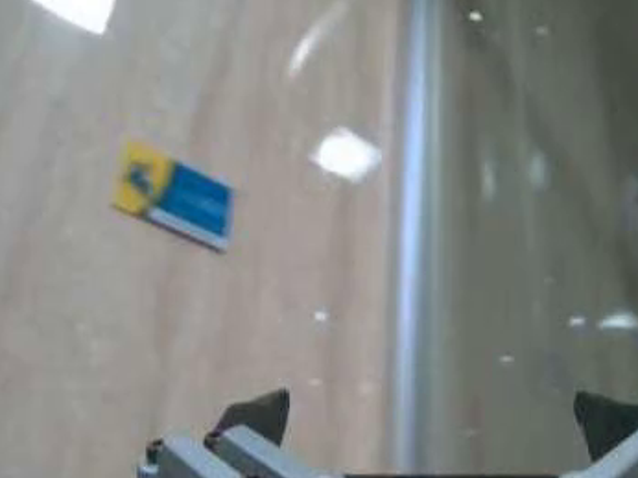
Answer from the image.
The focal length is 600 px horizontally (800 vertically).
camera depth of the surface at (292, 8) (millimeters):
774
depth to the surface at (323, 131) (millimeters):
737
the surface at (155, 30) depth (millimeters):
678
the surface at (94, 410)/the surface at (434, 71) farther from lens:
surface at (434, 71)
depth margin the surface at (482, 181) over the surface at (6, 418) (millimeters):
271
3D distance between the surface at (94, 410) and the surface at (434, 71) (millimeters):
531
